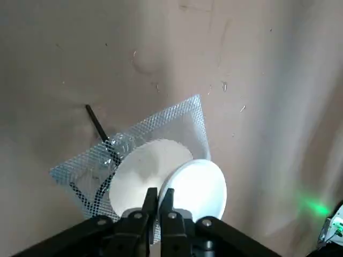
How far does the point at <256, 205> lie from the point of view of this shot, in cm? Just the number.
55.2
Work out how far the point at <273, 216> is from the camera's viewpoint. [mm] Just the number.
626
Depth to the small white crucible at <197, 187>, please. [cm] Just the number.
16.3
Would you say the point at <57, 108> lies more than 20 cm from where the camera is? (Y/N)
Y.
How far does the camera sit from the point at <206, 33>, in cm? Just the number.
31.2
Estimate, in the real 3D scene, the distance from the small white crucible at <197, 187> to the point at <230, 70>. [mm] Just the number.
259
